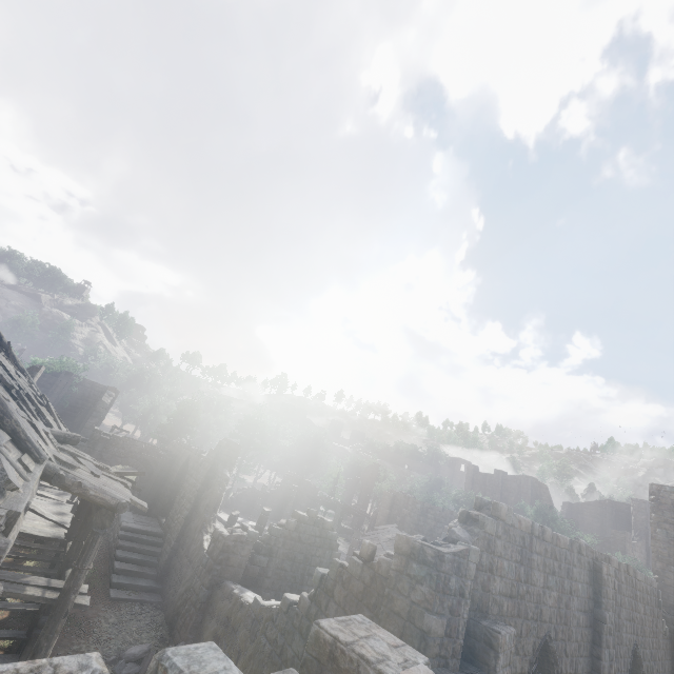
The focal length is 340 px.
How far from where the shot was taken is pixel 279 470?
6600 cm

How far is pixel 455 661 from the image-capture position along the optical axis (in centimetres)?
690

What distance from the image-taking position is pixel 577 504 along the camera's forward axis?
154 feet

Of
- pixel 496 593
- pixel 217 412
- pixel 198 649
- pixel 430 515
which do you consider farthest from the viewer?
pixel 217 412

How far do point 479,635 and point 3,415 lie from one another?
1253 cm

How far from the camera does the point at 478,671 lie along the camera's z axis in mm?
7129

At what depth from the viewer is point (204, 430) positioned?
193 feet

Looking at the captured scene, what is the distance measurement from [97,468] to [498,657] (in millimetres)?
12531

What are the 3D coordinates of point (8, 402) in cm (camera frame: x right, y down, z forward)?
(-893, 179, 917)

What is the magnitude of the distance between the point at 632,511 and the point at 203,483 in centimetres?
4689

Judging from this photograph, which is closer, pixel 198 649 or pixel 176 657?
pixel 176 657

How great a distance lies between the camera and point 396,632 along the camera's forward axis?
698 cm

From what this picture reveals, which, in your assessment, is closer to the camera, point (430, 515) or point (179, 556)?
point (179, 556)

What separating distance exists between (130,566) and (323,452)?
140 ft

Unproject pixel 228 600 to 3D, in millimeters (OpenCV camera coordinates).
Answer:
(-3975, 9620, 12289)

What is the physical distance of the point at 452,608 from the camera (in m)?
6.98

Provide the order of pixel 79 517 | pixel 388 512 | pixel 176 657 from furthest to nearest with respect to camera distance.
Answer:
pixel 388 512 → pixel 79 517 → pixel 176 657

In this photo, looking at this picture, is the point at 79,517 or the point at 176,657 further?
the point at 79,517

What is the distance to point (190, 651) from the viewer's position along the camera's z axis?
3.09 metres

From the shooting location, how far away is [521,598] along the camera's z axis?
9.23 metres

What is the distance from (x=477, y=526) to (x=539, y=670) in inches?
228

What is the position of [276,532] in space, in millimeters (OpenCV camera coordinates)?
(-2747, 8863, 15289)

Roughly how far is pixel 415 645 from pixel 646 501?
46667mm
